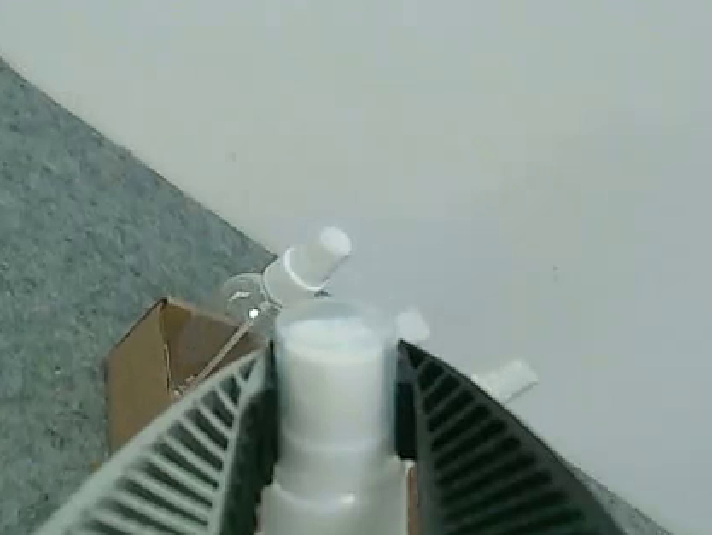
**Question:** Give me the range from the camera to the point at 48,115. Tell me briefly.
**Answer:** Roughly 44.4 centimetres.

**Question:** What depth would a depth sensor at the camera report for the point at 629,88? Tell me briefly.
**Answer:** Looks like 48.8 centimetres.

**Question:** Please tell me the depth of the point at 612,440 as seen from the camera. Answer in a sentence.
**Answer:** The depth is 66.7 centimetres.

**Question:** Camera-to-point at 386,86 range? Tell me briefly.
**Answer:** Maybe 49.3 centimetres.

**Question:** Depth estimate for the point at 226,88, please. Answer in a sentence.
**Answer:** I'd estimate 49.8 centimetres.

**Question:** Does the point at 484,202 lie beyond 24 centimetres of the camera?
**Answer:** Yes.

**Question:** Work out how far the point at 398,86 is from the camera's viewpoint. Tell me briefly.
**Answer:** Around 49.3 centimetres.

